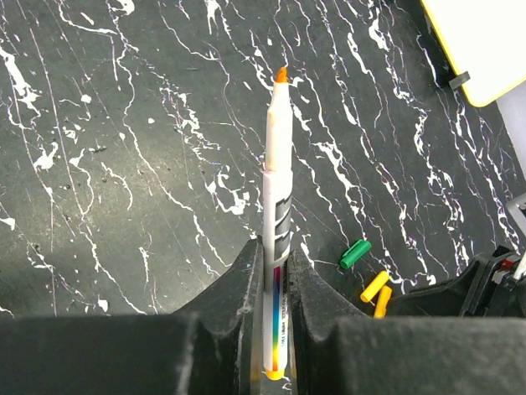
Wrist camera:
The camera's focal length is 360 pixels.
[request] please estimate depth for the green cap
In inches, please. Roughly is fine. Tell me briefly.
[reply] About 15 inches.
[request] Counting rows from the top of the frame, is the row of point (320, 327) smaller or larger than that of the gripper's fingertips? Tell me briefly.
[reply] The row number is larger for point (320, 327).
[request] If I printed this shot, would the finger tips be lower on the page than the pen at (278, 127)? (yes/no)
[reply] Yes.
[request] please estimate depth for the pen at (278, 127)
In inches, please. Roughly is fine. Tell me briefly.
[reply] About 4 inches.
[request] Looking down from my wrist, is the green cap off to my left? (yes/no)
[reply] No.
